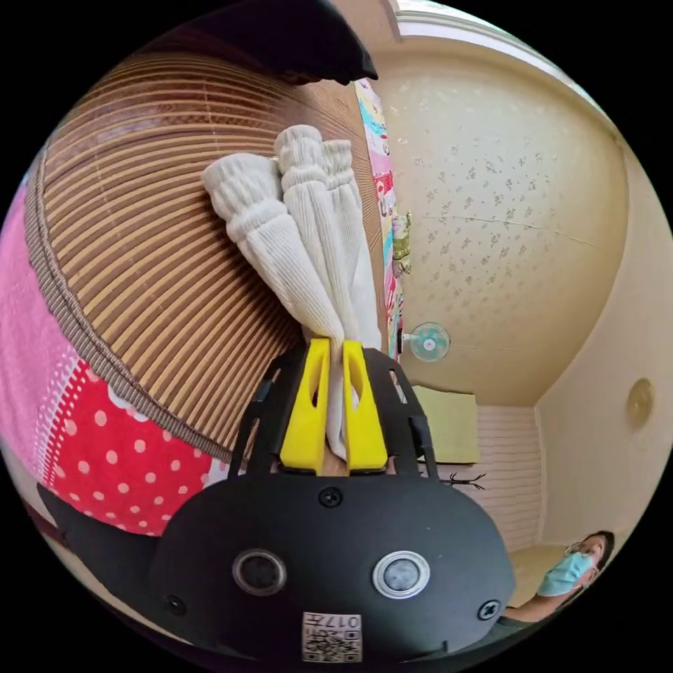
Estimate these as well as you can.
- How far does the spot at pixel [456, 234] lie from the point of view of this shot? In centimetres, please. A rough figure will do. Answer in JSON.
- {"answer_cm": 139}
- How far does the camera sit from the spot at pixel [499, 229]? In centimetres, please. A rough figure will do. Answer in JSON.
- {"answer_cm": 119}
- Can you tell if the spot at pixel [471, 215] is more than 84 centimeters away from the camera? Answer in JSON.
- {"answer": true}
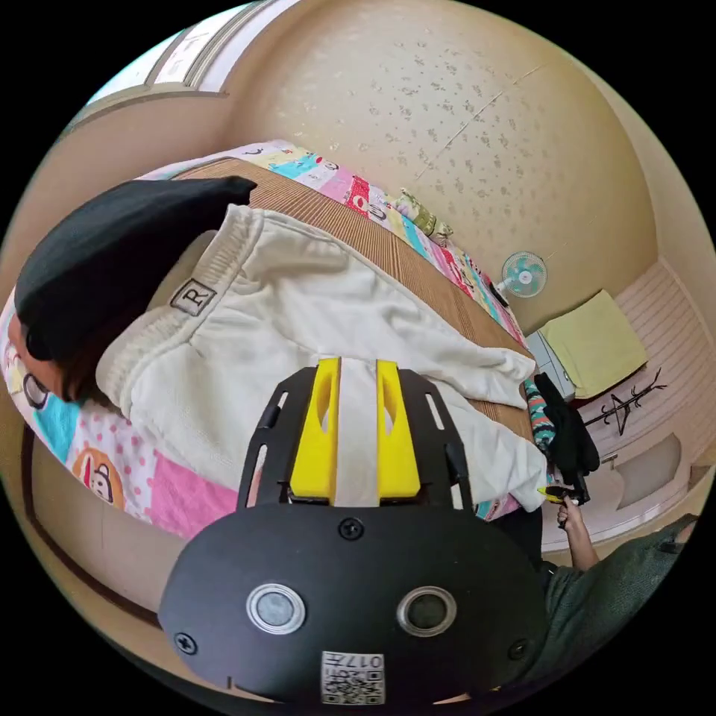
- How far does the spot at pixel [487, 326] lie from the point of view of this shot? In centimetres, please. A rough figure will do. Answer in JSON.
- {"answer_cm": 100}
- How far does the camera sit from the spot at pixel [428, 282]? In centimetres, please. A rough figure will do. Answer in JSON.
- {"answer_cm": 80}
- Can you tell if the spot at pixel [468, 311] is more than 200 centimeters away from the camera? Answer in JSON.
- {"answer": false}
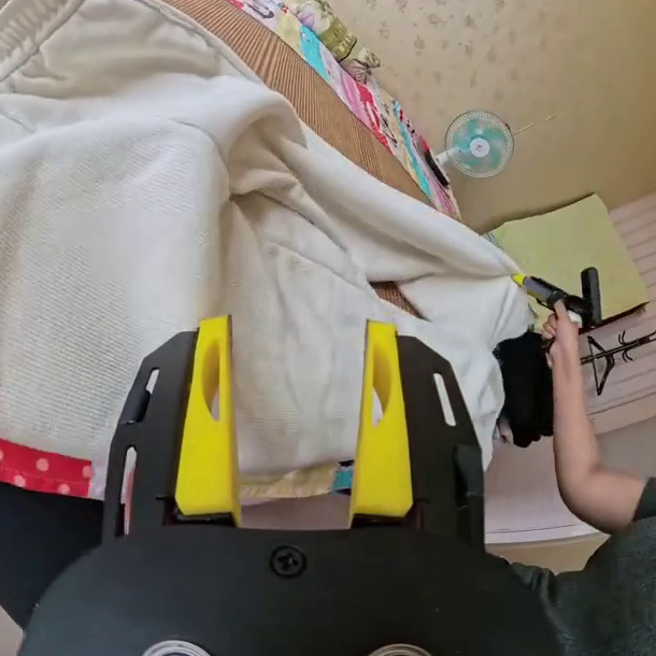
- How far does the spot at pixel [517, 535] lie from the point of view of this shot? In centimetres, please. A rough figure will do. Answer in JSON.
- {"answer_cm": 206}
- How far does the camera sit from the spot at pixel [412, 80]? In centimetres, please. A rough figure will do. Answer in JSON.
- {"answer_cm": 141}
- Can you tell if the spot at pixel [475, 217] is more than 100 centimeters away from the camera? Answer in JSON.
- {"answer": true}
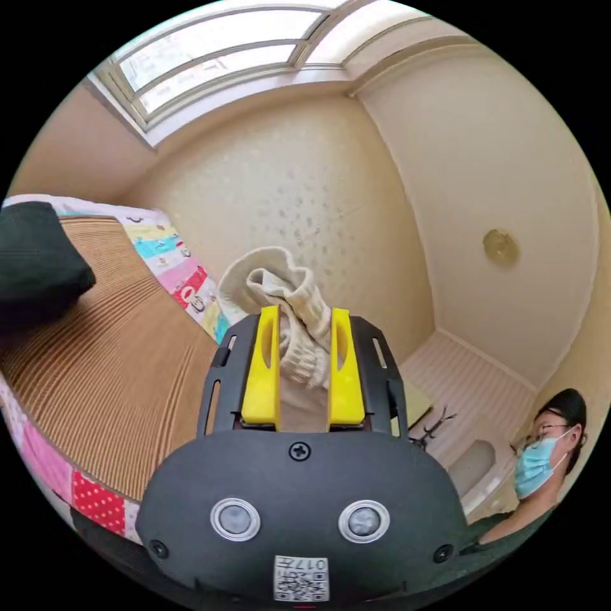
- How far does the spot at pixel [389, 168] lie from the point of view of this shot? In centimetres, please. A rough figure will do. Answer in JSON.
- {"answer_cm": 175}
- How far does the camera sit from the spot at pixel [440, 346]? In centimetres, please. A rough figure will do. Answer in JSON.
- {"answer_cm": 286}
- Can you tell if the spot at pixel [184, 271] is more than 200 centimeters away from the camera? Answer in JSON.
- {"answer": false}
